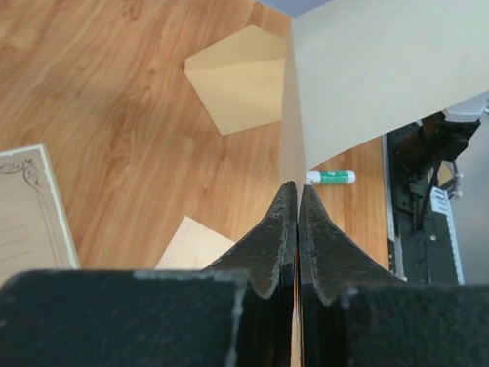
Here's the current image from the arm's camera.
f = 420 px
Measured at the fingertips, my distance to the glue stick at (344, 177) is 0.442 meters.
